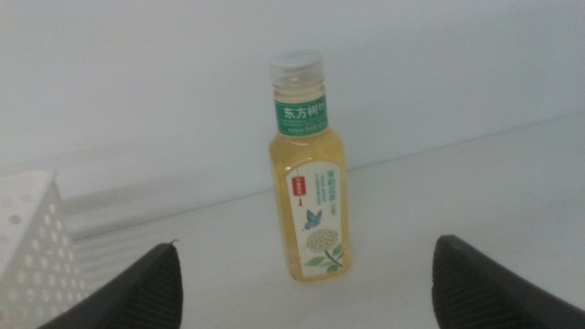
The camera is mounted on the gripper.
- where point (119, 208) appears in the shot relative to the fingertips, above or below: above
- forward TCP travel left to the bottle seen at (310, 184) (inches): 8.2
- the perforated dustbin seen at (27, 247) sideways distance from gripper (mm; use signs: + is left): +185
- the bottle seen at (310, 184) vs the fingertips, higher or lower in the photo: higher
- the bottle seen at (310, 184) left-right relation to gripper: right
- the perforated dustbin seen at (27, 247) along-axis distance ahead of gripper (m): 0.145
